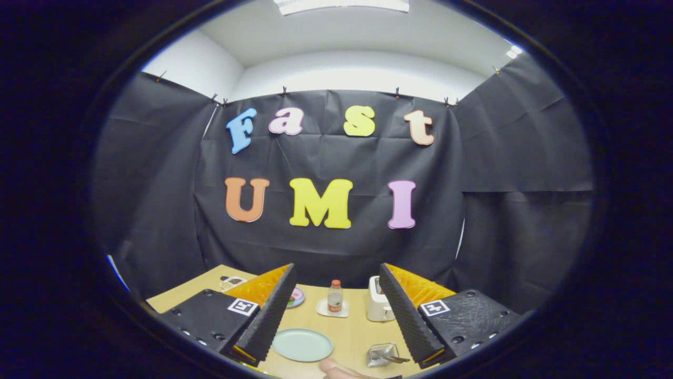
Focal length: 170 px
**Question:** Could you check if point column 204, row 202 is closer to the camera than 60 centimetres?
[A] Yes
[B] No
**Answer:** B

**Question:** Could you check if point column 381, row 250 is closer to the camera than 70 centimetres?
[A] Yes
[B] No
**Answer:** B

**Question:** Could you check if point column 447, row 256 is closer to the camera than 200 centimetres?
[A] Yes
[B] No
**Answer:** A

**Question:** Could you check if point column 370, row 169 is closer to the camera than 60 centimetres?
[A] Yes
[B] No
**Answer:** B

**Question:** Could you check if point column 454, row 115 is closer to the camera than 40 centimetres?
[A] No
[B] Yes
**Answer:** A

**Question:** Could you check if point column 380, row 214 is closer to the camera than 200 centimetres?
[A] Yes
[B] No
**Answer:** A

